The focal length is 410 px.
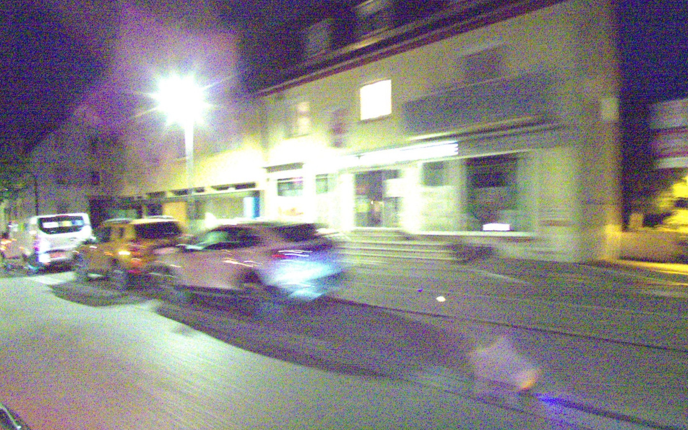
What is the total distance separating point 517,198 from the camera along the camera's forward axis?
458 inches

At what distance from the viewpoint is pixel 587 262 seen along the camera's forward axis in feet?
34.5

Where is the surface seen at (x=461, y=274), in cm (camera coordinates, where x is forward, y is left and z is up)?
(912, -263, -131)

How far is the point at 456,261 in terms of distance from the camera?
1074cm

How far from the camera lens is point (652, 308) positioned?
565 centimetres

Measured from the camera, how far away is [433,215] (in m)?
12.9

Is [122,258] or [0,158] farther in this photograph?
[0,158]

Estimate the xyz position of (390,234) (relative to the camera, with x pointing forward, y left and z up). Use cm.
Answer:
(1345, -155, -65)

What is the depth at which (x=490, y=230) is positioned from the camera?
38.5 ft

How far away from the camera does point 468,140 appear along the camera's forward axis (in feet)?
39.7

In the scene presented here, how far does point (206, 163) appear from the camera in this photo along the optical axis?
2151 centimetres

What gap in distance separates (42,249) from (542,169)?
51.0ft

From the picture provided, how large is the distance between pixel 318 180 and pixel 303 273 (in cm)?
1059

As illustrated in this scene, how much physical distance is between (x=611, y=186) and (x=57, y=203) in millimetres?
38976

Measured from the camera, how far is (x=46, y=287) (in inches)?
402

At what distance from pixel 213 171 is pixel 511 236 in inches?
600

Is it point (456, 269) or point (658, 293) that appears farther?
point (456, 269)

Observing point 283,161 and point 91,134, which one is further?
point 91,134

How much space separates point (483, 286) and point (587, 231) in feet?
22.1

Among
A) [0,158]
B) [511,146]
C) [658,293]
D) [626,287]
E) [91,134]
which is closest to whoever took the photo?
[658,293]

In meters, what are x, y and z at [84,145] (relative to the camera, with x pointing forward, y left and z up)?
(35.54, 22.88, 5.97)

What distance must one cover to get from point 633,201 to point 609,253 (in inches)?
255

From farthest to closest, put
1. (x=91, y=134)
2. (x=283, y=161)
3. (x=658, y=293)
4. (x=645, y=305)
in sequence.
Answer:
(x=91, y=134) > (x=283, y=161) > (x=658, y=293) > (x=645, y=305)
